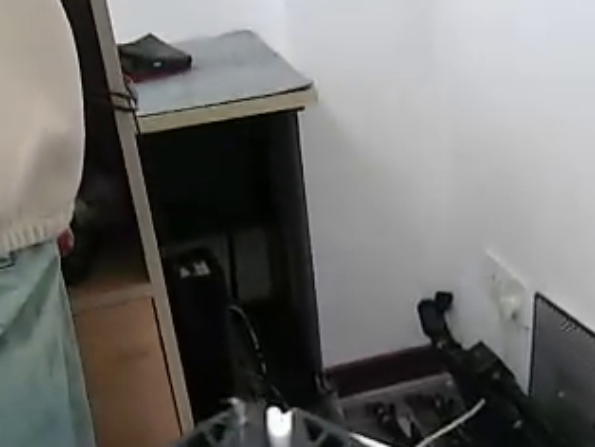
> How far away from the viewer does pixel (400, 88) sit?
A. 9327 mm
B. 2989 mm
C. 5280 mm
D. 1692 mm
D. 1692 mm
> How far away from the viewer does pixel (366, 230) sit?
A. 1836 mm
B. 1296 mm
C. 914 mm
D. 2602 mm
A. 1836 mm
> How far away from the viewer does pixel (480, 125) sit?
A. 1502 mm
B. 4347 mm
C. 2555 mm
A. 1502 mm
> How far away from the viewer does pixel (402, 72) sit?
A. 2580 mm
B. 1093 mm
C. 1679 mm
C. 1679 mm
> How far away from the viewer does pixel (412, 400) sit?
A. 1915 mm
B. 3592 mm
A. 1915 mm
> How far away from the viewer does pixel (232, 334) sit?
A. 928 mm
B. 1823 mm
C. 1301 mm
B. 1823 mm
